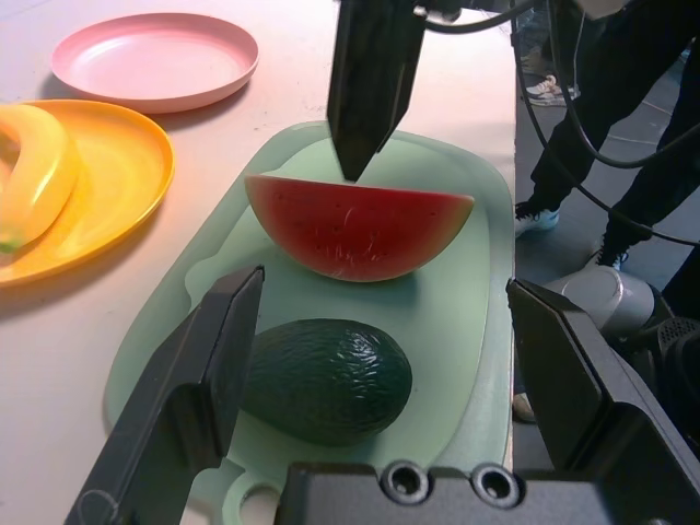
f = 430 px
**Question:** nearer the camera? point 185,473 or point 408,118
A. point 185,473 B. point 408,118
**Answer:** A

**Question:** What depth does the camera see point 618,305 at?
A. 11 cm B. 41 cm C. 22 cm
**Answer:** B

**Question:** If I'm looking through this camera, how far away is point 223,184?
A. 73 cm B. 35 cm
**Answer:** B

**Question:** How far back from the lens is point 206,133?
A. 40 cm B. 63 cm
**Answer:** A

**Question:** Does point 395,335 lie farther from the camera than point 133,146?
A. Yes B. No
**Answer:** B

